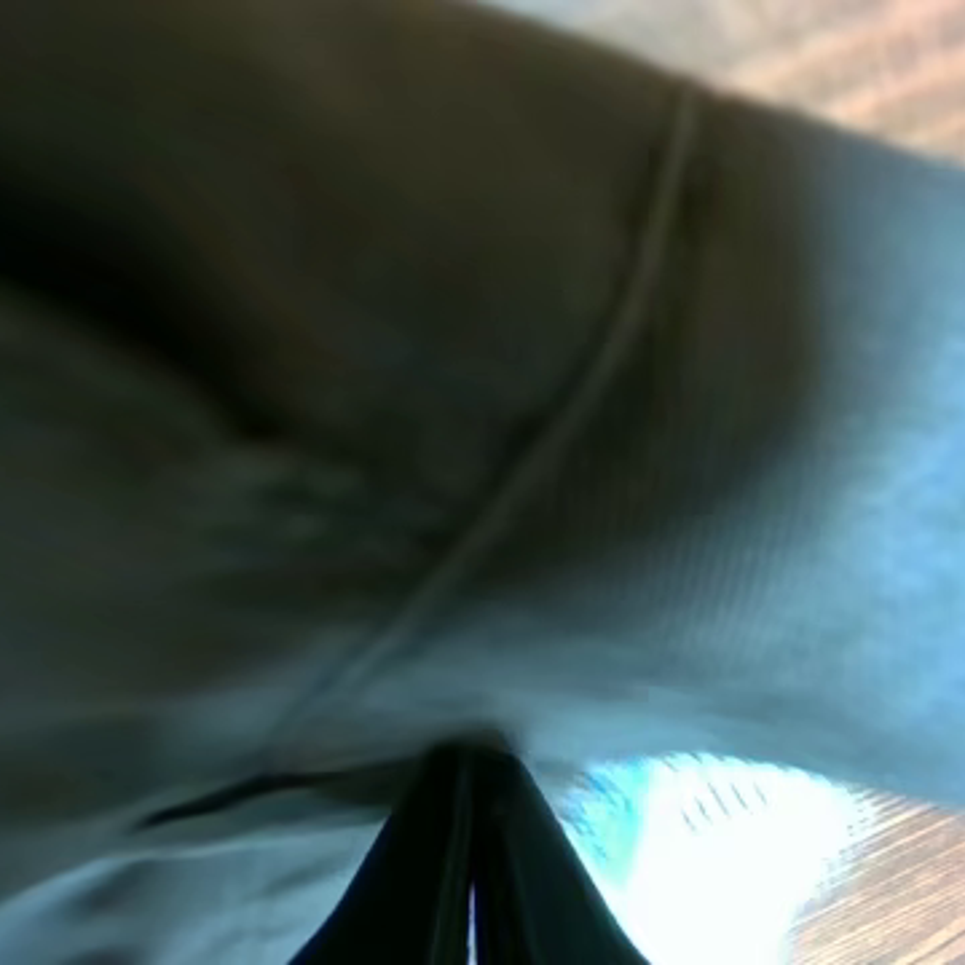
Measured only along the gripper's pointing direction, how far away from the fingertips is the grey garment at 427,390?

~3.9 centimeters

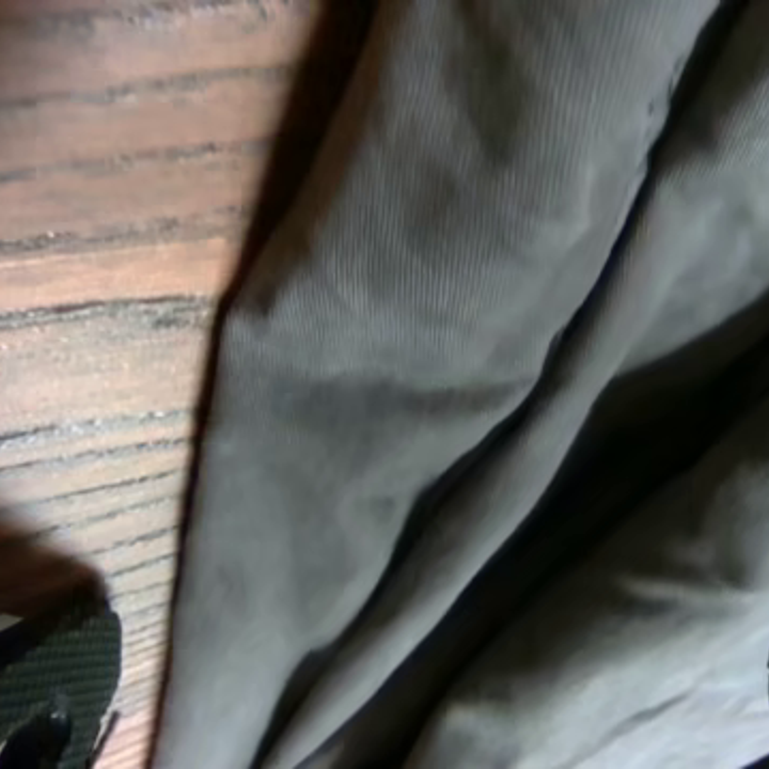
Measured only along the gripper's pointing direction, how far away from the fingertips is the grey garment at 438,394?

~0.9 centimeters

